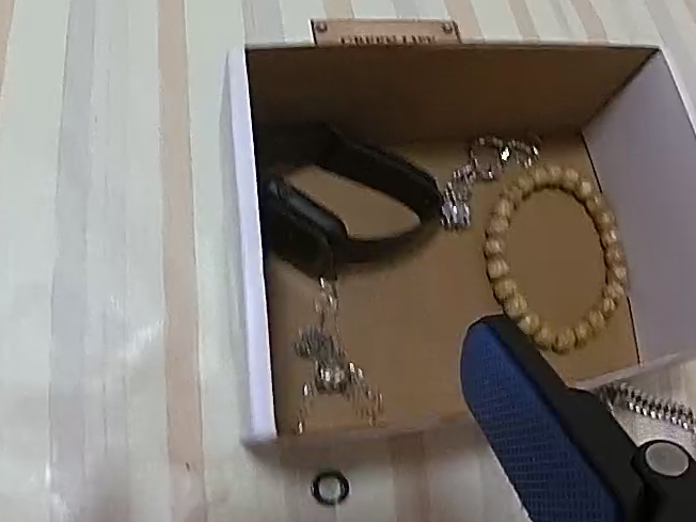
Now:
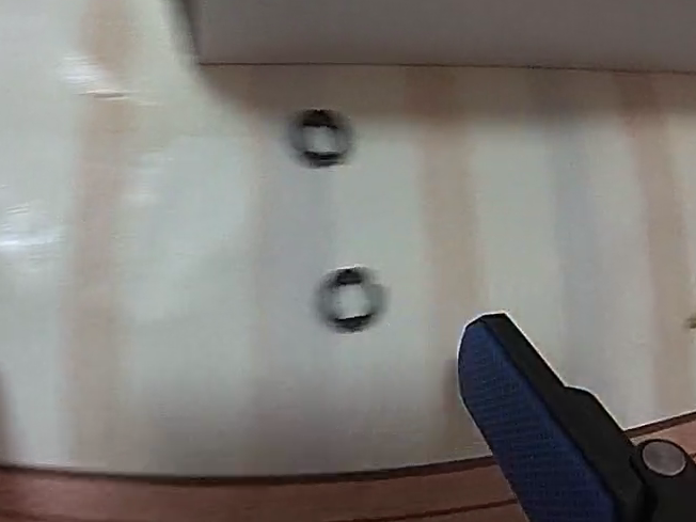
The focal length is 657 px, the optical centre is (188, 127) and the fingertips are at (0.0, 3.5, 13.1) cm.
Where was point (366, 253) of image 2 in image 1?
out of view
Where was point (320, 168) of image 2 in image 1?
[329, 506]
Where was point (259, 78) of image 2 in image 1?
[289, 450]
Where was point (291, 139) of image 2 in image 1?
[310, 489]
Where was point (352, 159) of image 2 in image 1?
[350, 499]
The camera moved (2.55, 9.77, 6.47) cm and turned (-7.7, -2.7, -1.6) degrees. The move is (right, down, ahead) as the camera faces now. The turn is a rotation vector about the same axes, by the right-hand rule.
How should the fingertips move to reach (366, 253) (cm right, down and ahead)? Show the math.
In image 1: out of view, so can't triangulate
Depth: about 14.1 cm
Right of the camera: about 4.0 cm
Down from the camera: about 2.8 cm
Offset = (right, down, depth) - fingertips = (4.0, 2.8, 14.1) - (0.0, 3.5, 13.1) = (4.0, -0.7, 1.0) cm
Between the fingers? maybe
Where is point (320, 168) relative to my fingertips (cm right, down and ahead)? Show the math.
In image 1: (329, 506)
Lens distortion: too large to triangulate
Depth: about 14.8 cm
Right of the camera = (x - centre x) * depth / focal length = (320 - 188) * 14.8 / 657 = 3.0 cm
Down from the camera = (y - centre y) * depth / focal length = (168 - 127) * 14.8 / 657 = 0.9 cm
Offset = (right, down, depth) - fingertips = (3.0, 0.9, 14.8) - (0.0, 3.5, 13.1) = (3.0, -2.6, 1.7) cm
Between the fingers? no
